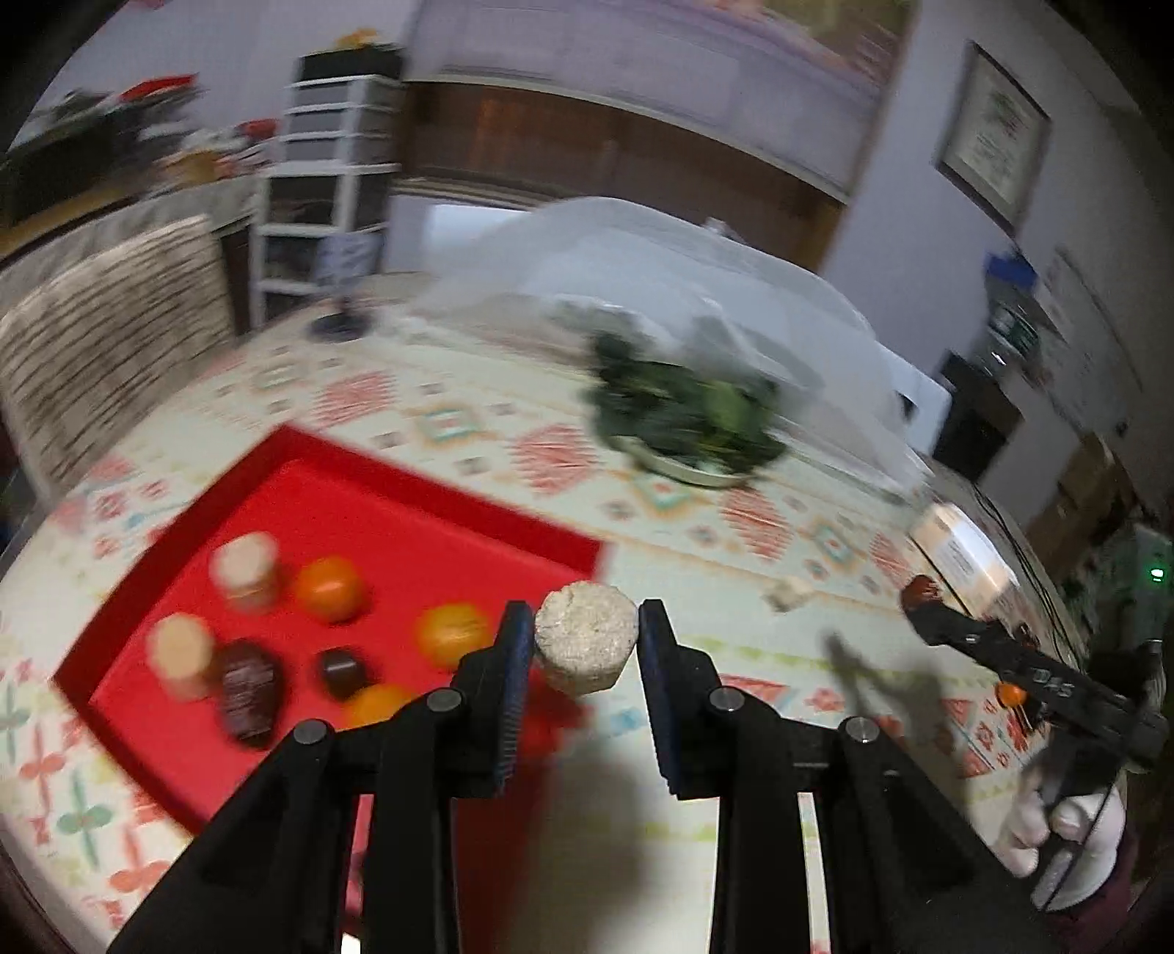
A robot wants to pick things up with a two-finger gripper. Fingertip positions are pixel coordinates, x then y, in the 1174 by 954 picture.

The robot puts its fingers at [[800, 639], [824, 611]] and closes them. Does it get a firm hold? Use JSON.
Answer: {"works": false, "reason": "misses"}

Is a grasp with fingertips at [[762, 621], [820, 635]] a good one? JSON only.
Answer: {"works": false, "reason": "misses"}

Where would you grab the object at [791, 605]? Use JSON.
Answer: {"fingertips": [[759, 587], [815, 605]]}

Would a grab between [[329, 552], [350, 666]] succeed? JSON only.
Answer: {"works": true}

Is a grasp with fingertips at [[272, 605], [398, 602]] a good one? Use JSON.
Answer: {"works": false, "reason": "blocked"}

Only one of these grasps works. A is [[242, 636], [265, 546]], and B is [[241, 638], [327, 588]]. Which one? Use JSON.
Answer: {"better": "A", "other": "slips"}

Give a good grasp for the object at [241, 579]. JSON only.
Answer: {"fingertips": [[214, 610], [297, 567]]}

